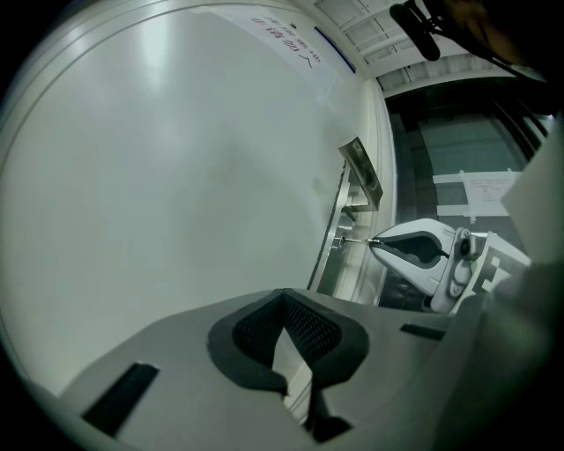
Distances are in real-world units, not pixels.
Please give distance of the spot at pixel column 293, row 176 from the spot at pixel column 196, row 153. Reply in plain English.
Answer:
Approximately 109mm.
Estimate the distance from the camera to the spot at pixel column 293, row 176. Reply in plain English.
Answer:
That's 159mm.
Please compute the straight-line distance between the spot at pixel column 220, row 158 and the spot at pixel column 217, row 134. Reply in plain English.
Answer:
Close to 25mm.
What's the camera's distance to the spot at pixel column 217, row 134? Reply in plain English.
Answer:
The spot at pixel column 217, row 134 sits about 104mm away.
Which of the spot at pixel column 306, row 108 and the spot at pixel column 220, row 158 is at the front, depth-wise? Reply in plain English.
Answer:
The spot at pixel column 220, row 158 is the nearer one.
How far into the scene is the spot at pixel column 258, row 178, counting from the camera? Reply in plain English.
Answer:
132mm.
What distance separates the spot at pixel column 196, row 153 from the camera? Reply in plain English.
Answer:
Roughly 95mm from the viewpoint.
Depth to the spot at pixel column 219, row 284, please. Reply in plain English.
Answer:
About 110mm.
